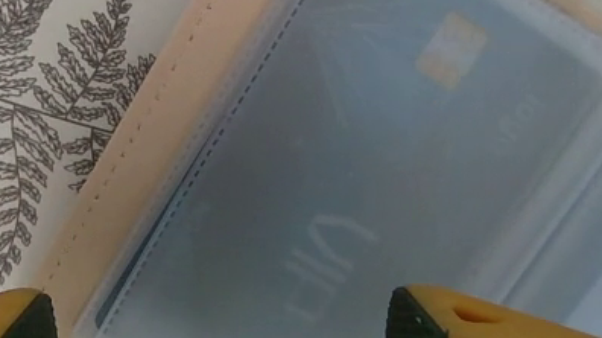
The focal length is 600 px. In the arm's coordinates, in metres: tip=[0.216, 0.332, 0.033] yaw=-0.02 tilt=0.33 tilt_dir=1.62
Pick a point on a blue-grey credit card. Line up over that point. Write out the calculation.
Blue-grey credit card: pixel (370, 177)
Where the gripper would land: (224, 272)
Gap right in the picture ≈ 0.026 m
Gap up in the picture ≈ 0.018 m
Picture right, in the arm's axes = (cos(yaw), sin(yaw)) = (cos(-0.02), sin(-0.02)) = (1.000, -0.020)
Picture up, in the arm's axes = (-sin(yaw), cos(yaw)) = (0.020, 1.000)
Move = gap right × picture right + gap up × picture up = 0.026 × (1.000, -0.020) + 0.018 × (0.020, 1.000) = (0.026, 0.017) m
Target = tip + move = (0.216, 0.332) + (0.026, 0.017) = (0.242, 0.349) m
Distance to move = √(0.026² + 0.017²) = 0.031 m
Lined up to begin with (within 0.02 m)? 0.031 ≥ 0.02, so no
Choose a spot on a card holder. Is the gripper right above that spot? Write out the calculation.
Card holder: pixel (175, 101)
Where the gripper would land: (224, 272)
Gap right in the picture ≈ -0.009 m
Gap up in the picture ≈ 0.032 m
Picture right, in the arm's axes = (cos(yaw), sin(yaw)) = (cos(-0.02), sin(-0.02)) = (1.000, -0.020)
Picture up, in the arm's axes = (-sin(yaw), cos(yaw)) = (0.020, 1.000)
Move = gap right × picture right + gap up × picture up = -0.009 × (1.000, -0.020) + 0.032 × (0.020, 1.000) = (-0.008, 0.032) m
Target = tip + move = (0.216, 0.332) + (-0.008, 0.032) = (0.208, 0.364) m
Distance to move = √((-0.008)² + 0.032²) = 0.033 m
Lined up (within 0.02 m)? 0.033 ≥ 0.02, so no
